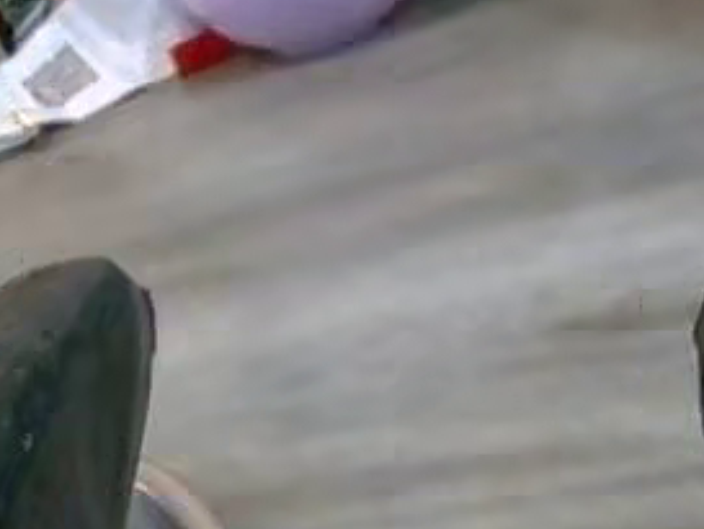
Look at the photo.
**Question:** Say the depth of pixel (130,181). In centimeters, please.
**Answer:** around 43 centimeters

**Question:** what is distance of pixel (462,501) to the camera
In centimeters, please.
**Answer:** around 19 centimeters

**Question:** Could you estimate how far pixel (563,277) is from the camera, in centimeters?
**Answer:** around 25 centimeters

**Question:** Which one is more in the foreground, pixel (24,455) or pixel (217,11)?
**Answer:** pixel (24,455)

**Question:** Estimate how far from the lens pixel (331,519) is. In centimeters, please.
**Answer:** around 20 centimeters

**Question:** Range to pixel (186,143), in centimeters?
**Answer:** around 44 centimeters

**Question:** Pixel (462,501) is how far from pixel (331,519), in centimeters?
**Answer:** around 3 centimeters

